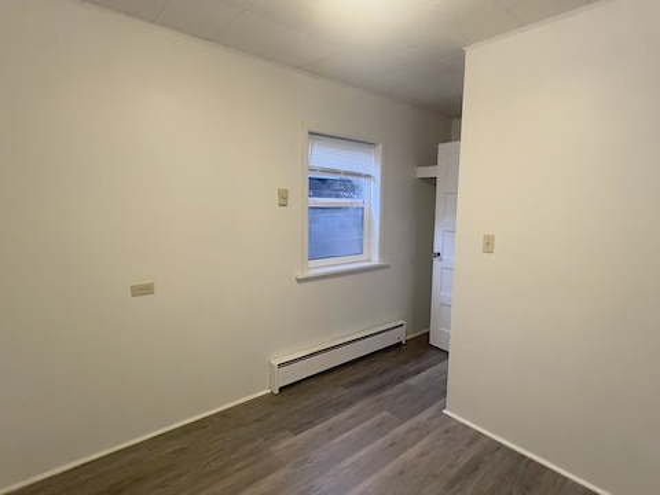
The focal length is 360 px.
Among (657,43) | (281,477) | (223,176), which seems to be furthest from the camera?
(223,176)

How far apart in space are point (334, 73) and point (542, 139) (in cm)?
157

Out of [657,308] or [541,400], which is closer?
[657,308]

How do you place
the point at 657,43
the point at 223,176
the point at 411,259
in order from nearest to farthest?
the point at 657,43 < the point at 223,176 < the point at 411,259

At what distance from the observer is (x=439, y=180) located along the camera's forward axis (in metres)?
3.40

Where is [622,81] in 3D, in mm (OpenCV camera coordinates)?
(1373, -778, 1567)

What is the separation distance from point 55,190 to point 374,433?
2.23 metres

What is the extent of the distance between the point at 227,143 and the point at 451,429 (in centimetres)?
238

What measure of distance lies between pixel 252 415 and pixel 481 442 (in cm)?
151

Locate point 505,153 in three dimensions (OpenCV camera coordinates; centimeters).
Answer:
(104, -56, 204)

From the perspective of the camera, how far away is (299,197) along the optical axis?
2.82 meters

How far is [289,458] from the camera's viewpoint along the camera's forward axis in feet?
6.88

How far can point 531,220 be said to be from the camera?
194cm

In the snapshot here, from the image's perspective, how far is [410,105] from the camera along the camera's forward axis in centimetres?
346

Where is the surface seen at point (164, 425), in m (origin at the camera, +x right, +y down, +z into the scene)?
(-1.03, 1.12, 2.38)

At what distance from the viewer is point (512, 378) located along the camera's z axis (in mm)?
2098

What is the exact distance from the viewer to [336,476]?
1.94 metres

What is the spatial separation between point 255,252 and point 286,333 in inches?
28.2

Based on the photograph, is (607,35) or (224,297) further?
(224,297)

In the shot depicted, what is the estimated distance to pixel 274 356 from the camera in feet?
9.31

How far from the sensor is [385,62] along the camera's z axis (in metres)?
2.43

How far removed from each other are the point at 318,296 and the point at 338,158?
47.4 inches

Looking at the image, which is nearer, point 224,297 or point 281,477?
point 281,477
